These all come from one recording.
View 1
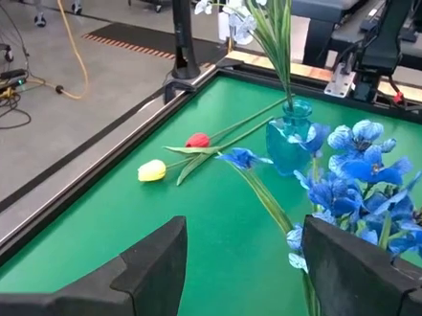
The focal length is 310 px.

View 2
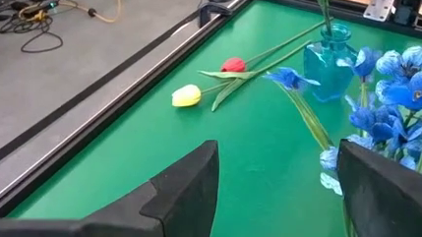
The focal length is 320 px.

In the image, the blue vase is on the right.
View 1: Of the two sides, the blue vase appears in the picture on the right.
